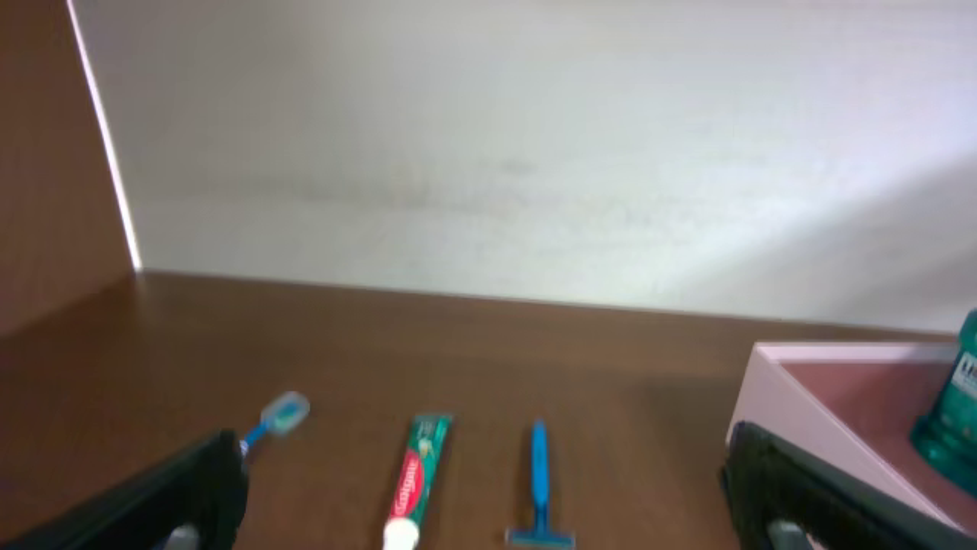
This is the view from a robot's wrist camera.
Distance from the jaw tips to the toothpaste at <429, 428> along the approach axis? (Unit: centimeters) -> Around 22.7cm forward.
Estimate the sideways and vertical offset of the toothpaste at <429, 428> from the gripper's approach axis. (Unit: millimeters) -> The gripper should go 47mm to the left and 208mm down.
